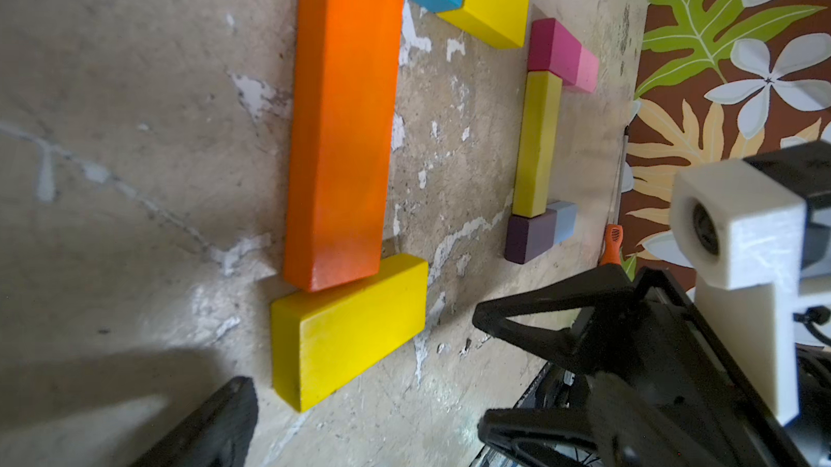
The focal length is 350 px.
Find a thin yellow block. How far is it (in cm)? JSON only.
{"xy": [337, 329], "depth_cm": 10.9}
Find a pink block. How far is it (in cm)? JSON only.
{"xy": [554, 46], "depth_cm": 21.8}
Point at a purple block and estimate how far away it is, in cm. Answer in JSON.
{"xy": [531, 232], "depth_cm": 23.7}
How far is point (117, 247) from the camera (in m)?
0.075
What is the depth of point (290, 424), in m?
0.119
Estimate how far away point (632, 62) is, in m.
0.524
